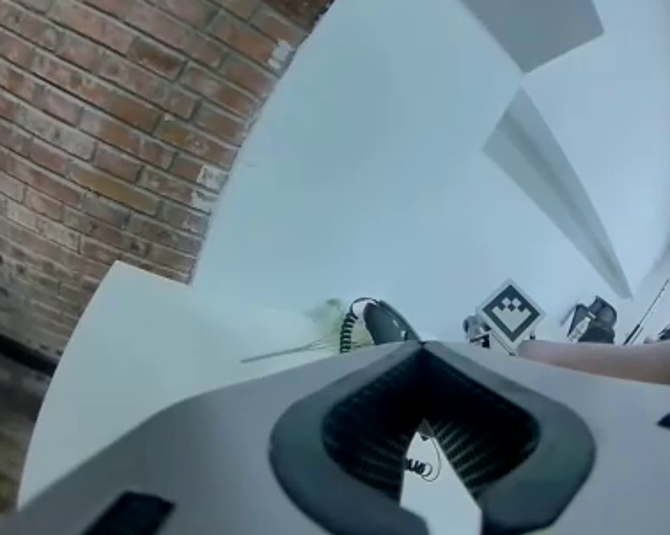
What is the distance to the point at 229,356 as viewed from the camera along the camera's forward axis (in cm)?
44.4

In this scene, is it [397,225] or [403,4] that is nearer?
[403,4]

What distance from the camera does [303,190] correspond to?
0.465 meters

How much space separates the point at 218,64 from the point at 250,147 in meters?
0.238

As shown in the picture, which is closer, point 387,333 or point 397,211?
point 387,333

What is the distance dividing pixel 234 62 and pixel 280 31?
0.369 ft

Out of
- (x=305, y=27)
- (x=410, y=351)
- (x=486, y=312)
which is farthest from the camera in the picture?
(x=305, y=27)

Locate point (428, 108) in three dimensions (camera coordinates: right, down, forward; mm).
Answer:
(160, -294, 417)

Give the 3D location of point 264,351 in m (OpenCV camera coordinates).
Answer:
(-0.124, 0.146, 0.487)

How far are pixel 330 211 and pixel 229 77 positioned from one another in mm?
349

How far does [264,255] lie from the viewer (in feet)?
1.701

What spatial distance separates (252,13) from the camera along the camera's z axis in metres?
0.398

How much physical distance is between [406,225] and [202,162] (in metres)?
0.468

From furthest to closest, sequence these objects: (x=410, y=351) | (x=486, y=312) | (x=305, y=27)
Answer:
(x=305, y=27)
(x=486, y=312)
(x=410, y=351)

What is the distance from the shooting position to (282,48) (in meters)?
0.451

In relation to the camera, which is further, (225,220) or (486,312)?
(225,220)

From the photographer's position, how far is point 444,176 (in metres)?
0.512

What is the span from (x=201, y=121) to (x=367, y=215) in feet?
1.318

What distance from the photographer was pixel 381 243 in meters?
0.573

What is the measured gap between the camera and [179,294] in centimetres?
49.0

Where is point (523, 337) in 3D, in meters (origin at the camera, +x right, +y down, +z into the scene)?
(0.204, 0.089, 0.253)

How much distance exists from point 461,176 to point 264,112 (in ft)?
1.381

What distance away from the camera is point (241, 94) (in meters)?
0.496
